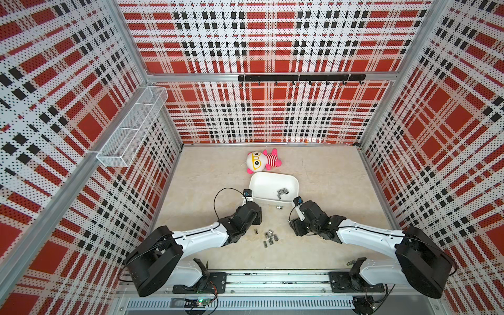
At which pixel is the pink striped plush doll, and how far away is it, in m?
(256, 161), 1.053 m
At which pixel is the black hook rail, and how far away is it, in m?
(258, 78), 0.898 m
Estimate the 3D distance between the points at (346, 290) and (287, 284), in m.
0.218
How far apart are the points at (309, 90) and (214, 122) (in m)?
0.575
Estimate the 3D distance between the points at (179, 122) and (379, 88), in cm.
112.2
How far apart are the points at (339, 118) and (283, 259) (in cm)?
83.4
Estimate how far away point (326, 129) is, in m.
1.215
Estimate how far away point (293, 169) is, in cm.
111.8
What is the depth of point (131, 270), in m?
0.430
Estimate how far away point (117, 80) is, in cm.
75.4
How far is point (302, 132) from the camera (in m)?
1.247
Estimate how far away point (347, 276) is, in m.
0.758
